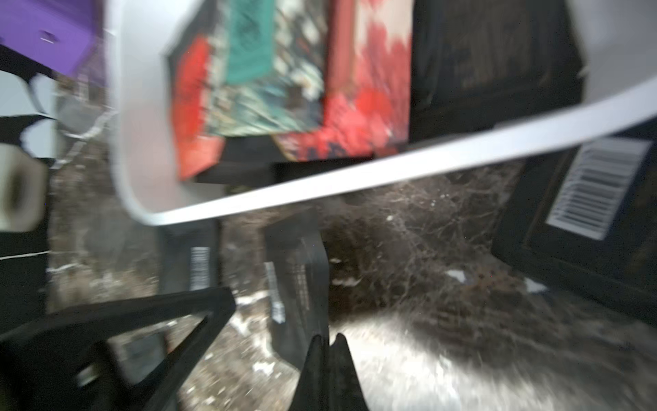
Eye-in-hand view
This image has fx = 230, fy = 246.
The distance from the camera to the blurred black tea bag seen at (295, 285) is 15 centimetres.
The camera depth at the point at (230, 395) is 18 centimetres.
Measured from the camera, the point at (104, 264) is 29 centimetres away.
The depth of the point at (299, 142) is 9 centimetres.
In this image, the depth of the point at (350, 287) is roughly 14 centimetres.
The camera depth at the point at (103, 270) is 29 centimetres.
